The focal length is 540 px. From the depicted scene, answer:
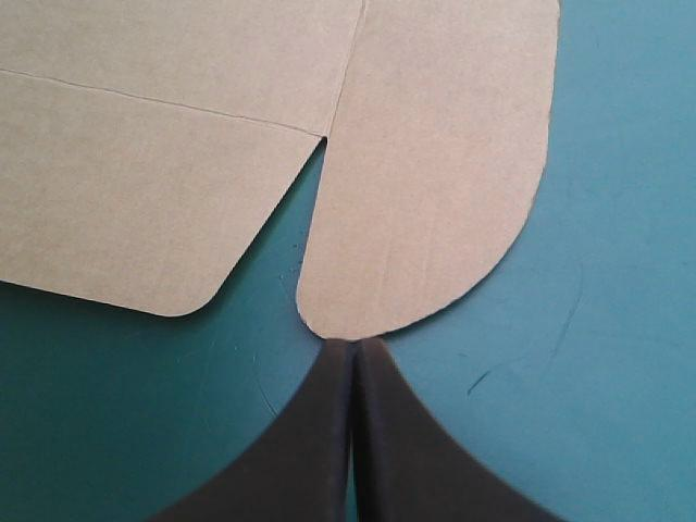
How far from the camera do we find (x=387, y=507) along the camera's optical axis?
0.061m

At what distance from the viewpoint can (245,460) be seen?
2.85 inches

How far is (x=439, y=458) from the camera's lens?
0.243 ft

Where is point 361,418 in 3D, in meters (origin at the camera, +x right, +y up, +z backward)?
(0.003, -0.032, -0.093)

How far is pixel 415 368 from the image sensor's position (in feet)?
0.594

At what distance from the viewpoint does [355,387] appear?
98 mm

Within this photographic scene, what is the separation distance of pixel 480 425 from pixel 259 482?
0.405 feet

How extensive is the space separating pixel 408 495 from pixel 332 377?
0.035 meters

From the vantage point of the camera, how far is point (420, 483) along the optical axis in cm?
6.7

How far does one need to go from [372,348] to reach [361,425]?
21 millimetres

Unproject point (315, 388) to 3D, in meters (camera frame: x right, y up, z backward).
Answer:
(-0.005, -0.027, -0.094)

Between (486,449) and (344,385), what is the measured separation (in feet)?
0.316

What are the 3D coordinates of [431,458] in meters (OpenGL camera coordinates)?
(0.012, -0.030, -0.074)

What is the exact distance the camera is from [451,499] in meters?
0.063

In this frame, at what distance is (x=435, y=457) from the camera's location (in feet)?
0.244

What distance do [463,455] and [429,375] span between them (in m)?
0.106

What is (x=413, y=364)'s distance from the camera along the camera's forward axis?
18.2 cm
